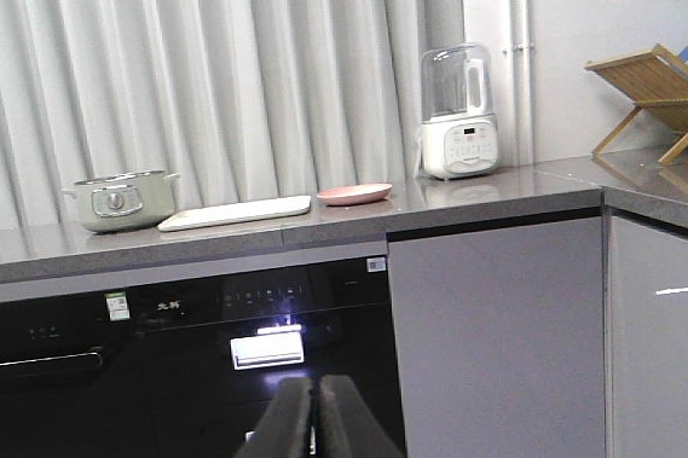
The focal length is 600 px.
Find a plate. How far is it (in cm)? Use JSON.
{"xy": [366, 192], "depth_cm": 162.4}
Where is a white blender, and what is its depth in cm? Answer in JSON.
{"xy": [460, 148], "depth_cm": 167.8}
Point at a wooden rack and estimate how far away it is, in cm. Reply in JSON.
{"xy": [653, 77], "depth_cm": 151.1}
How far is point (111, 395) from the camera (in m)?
1.423
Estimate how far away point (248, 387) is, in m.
1.418
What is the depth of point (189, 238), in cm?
134.1
